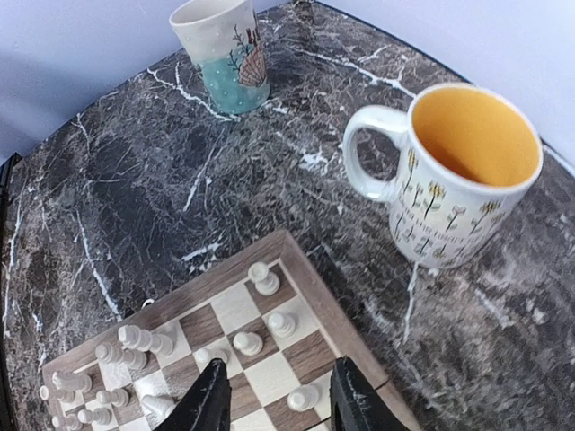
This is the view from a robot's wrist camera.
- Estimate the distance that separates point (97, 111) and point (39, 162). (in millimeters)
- about 147 millimeters
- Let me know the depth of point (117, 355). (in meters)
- about 0.18 meters
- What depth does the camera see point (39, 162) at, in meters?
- about 0.44 meters
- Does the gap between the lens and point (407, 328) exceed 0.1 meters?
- yes
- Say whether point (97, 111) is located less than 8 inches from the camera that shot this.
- no
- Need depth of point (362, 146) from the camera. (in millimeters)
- about 306 millimeters
